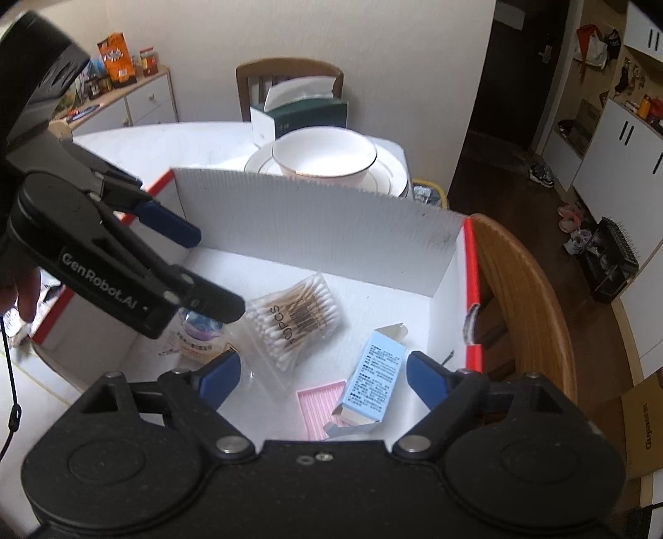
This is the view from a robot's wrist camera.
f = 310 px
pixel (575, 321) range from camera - 1.176 m
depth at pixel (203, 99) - 1.125 m
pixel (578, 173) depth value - 1.614 m
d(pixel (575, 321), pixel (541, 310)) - 1.383 m
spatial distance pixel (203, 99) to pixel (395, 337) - 1.368 m
